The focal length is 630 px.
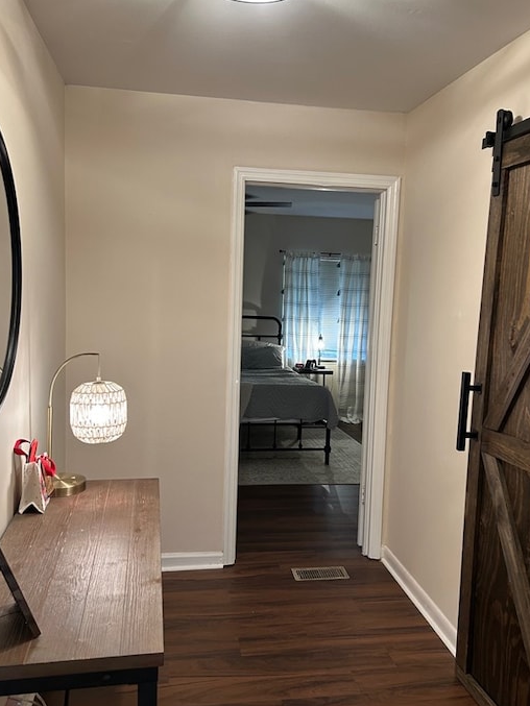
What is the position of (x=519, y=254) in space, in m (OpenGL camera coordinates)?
(0.87, 0.33, -2.12)

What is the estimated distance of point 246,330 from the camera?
7.42 meters

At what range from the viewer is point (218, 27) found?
7.45 feet

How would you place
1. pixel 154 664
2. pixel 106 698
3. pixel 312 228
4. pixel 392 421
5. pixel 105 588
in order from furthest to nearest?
pixel 312 228
pixel 392 421
pixel 106 698
pixel 105 588
pixel 154 664

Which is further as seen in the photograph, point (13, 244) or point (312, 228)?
point (312, 228)

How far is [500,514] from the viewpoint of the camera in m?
2.16

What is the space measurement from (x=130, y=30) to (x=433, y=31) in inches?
43.5

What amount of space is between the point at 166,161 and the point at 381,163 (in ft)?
3.68

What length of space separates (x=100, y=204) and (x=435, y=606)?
8.15ft

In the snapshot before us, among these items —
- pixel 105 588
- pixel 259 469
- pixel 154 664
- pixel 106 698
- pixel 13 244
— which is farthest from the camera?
pixel 259 469

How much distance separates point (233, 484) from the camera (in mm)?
3363

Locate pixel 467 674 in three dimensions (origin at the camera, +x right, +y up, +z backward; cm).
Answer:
(78, -123, -237)

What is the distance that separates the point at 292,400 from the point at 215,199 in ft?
8.74

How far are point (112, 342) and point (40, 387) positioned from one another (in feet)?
2.55

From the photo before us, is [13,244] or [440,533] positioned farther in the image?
[440,533]

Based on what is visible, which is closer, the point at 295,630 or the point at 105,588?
the point at 105,588

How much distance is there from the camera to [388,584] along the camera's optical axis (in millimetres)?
3232

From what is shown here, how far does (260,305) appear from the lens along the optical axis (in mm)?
7496

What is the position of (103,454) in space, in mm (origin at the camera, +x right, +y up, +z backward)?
(-836, -525, -3253)

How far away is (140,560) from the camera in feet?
5.65

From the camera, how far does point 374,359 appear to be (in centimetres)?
345

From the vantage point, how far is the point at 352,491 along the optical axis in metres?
4.74

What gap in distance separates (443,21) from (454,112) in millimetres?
640
